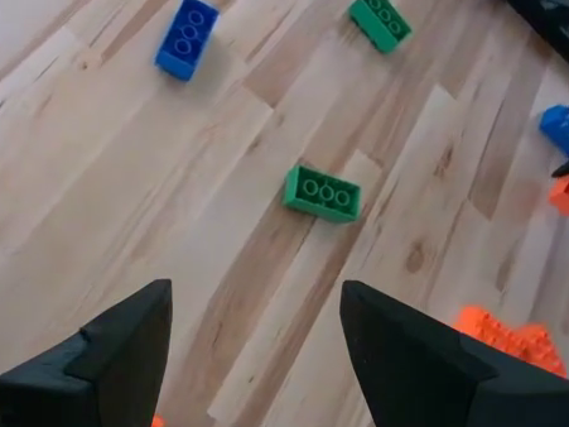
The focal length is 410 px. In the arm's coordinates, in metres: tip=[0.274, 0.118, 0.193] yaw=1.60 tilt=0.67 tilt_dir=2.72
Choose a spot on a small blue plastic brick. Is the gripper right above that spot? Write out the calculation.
Small blue plastic brick: at (188, 36)
Spot straight below the gripper: (148, 321)
Offset right in the image ~ 0.019 m
Offset up in the image ~ 0.235 m
Image right, in the arm's axes = (cos(yaw), sin(yaw)) = (cos(1.60), sin(1.60)) = (-0.029, 1.000)
Image up, in the arm's axes = (-sin(yaw), cos(yaw)) = (-1.000, -0.029)
Move = offset right * image right + offset up * image up = 0.019 * (-0.029, 1.000) + 0.235 * (-1.000, -0.029) = (-0.236, 0.012) m
New position = tip + move = (0.274, 0.118) + (-0.236, 0.012) = (0.038, 0.130) m
Distance to move = sqrt((-0.236)**2 + 0.012**2) = 0.236 m
Lined up (within 0.02 m)? 0.236 >= 0.02, so no
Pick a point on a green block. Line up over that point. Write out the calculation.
Green block: at (319, 195)
Spot straight below the gripper: (148, 321)
Offset right in the image ~ 0.137 m
Offset up in the image ~ 0.106 m
Image right, in the arm's axes = (cos(yaw), sin(yaw)) = (cos(1.60), sin(1.60)) = (-0.029, 1.000)
Image up, in the arm's axes = (-sin(yaw), cos(yaw)) = (-1.000, -0.029)
Move = offset right * image right + offset up * image up = 0.137 * (-0.029, 1.000) + 0.106 * (-1.000, -0.029) = (-0.110, 0.134) m
New position = tip + move = (0.274, 0.118) + (-0.110, 0.134) = (0.164, 0.252) m
Distance to move = sqrt((-0.110)**2 + 0.134**2) = 0.173 m
Already lined up (within 0.02 m)? 0.173 >= 0.02, so no
